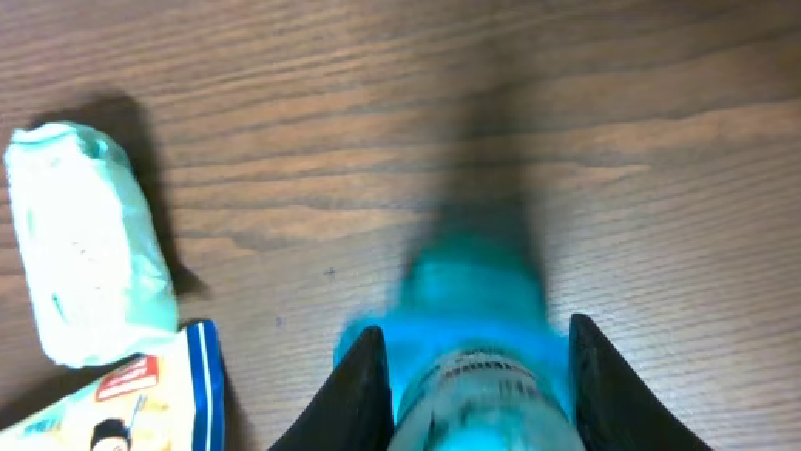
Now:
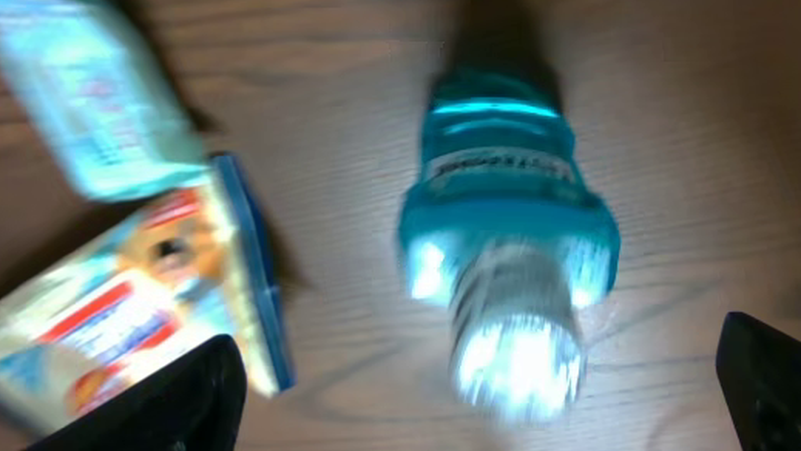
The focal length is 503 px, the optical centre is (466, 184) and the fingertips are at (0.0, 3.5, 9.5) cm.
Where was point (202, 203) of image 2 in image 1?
[163, 375]
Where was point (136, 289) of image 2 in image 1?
out of view
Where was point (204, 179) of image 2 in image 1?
[170, 349]
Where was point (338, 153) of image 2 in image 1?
[321, 327]
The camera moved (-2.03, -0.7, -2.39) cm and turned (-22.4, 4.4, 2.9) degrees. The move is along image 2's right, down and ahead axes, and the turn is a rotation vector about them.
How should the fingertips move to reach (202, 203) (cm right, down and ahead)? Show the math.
Same point in image 1: (163, 375)
Lens distortion: small
With the camera's turn undone = (163, 375) rotated by (22.4, -4.4, -2.9) degrees = (137, 189)
Parallax in x = 137 - 202 = -65 px
Pixels from centre = 137 - 466 = -329 px
Depth = (focal length × move right - pixels from centre × move ahead) / parallax = (503 × (-2.03) - (-329) × (-2.39)) / (-65) = (-1021.09 - 786.31) / (-65) = -1807.4 / (-65) = 27.8 cm
Right of the camera = (x - centre x) × depth / focal length = (202 - 466) × 27.8 / 503 = -14.6 cm
Down from the camera = (y - centre y) × depth / focal length = (203 - 184) × 27.8 / 503 = 1.1 cm
From the fingertips = (right, down, depth) - fingertips = (-14.6, 1.1, 27.8) - (0.0, 3.5, 9.5) = (-14.6, -2.4, 18.3) cm
If I closed now, would that point be between the fingertips? no
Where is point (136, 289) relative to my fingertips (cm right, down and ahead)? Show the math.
Same point in image 1: out of view, so can't triangulate
Estimated depth ≈ 27.5 cm
Right of the camera ≈ -18.3 cm
Down from the camera ≈ 5.8 cm
From the fingertips = (right, down, depth) - fingertips = (-18.3, 5.8, 27.5) - (0.0, 3.5, 9.5) = (-18.3, 2.3, 18.0) cm
If I closed now, would that point be between the fingertips? no
